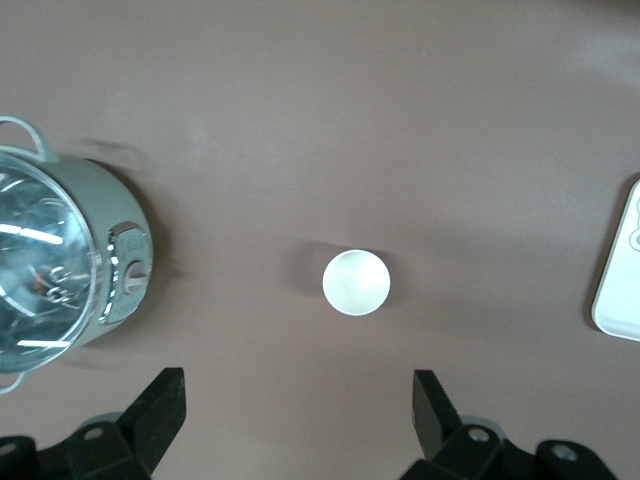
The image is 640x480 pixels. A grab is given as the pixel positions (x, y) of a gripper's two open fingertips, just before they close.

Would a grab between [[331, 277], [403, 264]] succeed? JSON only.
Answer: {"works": false, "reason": "finger_hits_object"}

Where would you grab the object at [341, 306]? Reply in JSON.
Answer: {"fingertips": [[319, 285], [391, 270]]}

